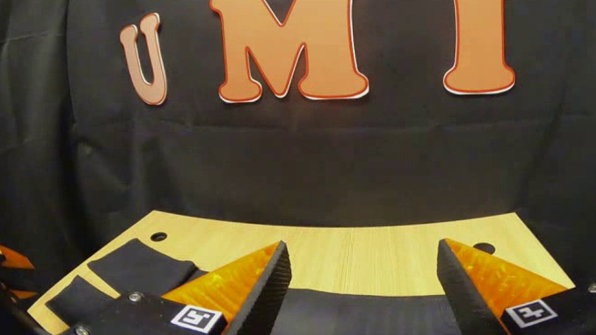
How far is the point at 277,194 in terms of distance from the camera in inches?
28.85

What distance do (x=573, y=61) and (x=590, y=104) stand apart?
12.6 centimetres

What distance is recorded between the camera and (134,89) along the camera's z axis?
798 mm

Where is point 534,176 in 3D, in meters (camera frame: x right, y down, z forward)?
(0.564, 0.053, 0.541)

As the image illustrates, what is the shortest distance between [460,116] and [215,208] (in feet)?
2.309

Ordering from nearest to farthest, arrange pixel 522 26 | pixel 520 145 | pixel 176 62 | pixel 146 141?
pixel 522 26, pixel 520 145, pixel 176 62, pixel 146 141

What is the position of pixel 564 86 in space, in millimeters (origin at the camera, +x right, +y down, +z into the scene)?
(574, -175, 412)

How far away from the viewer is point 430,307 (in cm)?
41.5

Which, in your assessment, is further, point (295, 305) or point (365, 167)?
point (365, 167)

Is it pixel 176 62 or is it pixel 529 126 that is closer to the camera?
pixel 529 126

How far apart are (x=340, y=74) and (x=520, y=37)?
0.399 meters

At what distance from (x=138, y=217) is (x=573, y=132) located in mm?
1478

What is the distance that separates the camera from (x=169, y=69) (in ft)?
2.256

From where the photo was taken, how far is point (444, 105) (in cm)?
51.3

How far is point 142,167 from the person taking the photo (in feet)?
3.086

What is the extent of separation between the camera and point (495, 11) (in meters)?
0.390

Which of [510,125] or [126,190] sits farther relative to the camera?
[126,190]

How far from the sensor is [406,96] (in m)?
0.525

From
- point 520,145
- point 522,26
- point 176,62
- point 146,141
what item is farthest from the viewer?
point 146,141

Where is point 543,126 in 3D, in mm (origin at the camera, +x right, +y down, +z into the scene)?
(538, -77, 472)

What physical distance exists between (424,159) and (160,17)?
0.788 meters

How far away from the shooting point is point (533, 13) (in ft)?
1.235

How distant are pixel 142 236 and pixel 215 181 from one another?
1.043 ft
